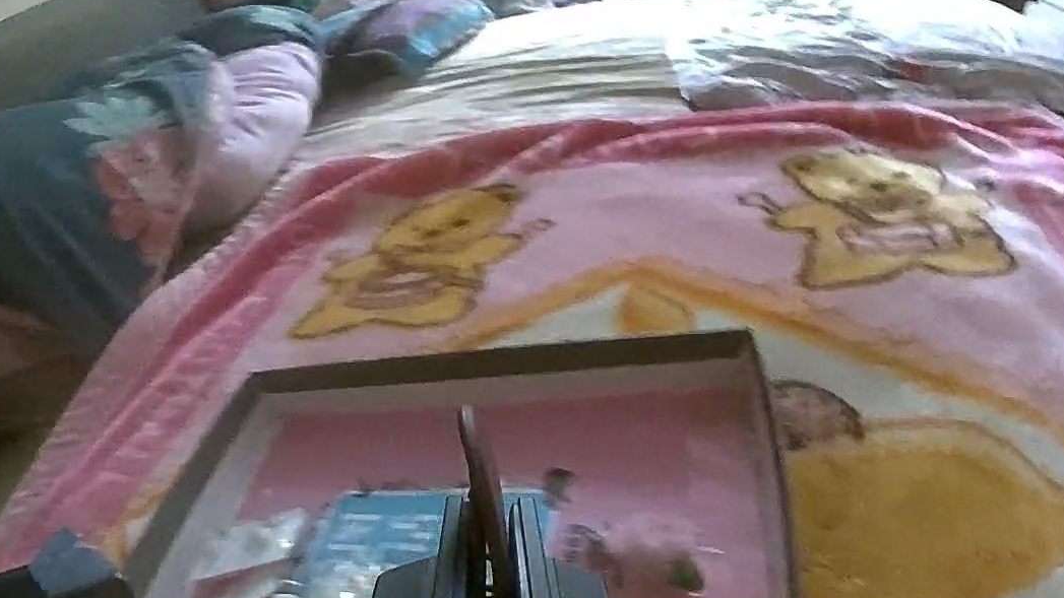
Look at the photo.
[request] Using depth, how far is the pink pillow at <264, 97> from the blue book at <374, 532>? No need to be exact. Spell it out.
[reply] thirty inches
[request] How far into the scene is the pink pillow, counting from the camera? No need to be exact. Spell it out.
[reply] thirty-two inches
